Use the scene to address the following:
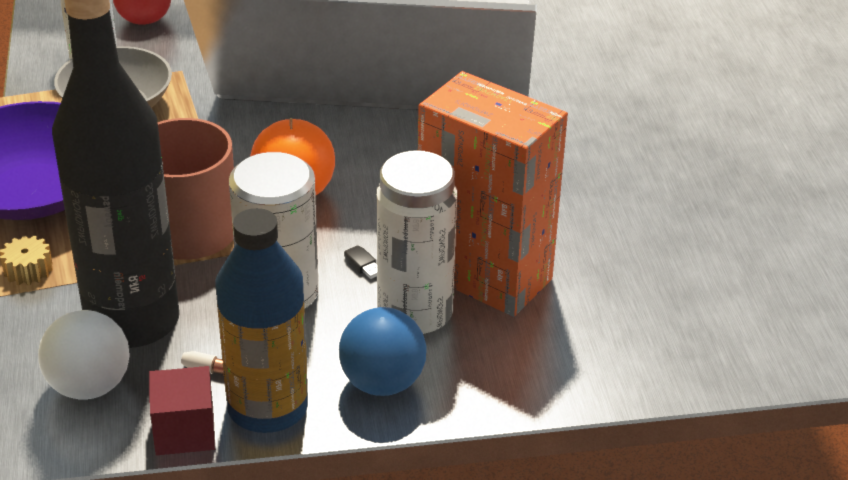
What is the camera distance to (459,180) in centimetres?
116.8

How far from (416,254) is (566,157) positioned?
0.299 meters

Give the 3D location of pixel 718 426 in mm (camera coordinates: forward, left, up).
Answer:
(1144, -225, -142)

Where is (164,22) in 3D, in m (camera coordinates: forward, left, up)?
(1.562, 0.271, 0.227)

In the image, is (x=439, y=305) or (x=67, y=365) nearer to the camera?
(x=67, y=365)

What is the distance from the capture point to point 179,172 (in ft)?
4.280

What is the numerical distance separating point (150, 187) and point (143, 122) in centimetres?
5.3

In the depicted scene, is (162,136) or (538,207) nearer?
(538,207)

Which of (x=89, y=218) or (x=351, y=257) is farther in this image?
(x=351, y=257)

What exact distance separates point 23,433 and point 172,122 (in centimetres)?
30.5

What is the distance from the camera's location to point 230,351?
1070 mm

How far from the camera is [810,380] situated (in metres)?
1.163

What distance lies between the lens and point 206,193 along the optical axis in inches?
48.34

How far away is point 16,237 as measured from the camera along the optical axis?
128.2cm

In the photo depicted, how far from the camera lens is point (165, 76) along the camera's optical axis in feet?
4.706

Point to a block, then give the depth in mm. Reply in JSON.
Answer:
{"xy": [182, 410], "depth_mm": 1067}

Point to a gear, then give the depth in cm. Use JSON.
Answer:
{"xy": [26, 260], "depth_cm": 122.7}

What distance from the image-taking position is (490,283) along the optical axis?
3.967 feet

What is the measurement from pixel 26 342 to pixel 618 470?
117.8 cm
